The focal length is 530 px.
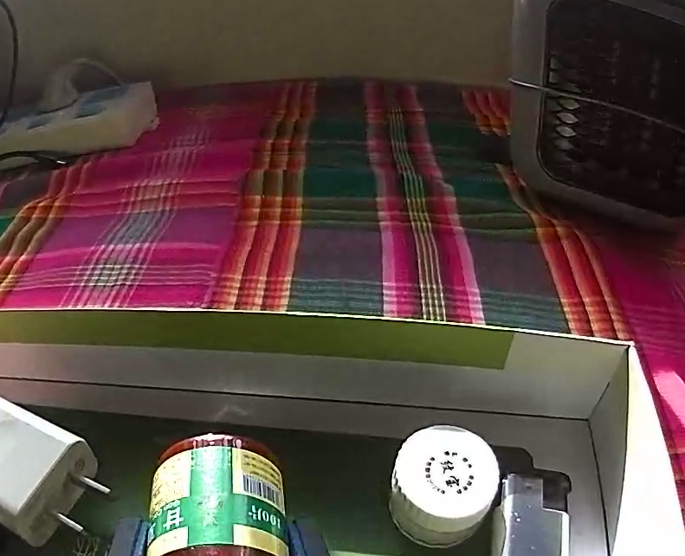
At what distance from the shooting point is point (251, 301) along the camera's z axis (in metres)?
0.20

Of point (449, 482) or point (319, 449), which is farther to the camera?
point (319, 449)

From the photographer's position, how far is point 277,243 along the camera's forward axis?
0.769 feet

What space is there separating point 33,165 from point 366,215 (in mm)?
238

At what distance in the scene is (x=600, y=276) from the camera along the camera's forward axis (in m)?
0.22

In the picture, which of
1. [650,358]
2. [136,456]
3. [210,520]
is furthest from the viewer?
[650,358]

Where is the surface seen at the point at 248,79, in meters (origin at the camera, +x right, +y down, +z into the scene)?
(-0.069, -0.171, 0.427)

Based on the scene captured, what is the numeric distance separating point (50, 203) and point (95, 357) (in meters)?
0.16

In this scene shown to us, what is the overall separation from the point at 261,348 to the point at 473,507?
7.3cm

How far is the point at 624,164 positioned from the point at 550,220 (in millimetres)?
53

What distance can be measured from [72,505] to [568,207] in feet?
0.87

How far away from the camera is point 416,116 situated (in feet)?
1.19

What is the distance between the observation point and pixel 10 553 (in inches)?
4.48

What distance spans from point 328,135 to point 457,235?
0.417ft

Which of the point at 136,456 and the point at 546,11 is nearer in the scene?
the point at 136,456

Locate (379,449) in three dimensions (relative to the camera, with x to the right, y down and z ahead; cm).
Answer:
(1.2, 4.9, 14.9)

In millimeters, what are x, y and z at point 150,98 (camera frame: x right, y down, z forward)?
(-136, -143, 374)

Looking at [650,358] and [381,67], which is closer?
[650,358]

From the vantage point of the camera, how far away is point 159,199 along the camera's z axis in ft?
0.89

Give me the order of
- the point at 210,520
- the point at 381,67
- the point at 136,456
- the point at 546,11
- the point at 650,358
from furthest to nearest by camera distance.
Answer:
the point at 381,67, the point at 546,11, the point at 650,358, the point at 136,456, the point at 210,520

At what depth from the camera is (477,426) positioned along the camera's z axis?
0.15 meters

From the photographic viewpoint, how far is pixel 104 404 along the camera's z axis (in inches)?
6.27

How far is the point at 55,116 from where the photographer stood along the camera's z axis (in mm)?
338
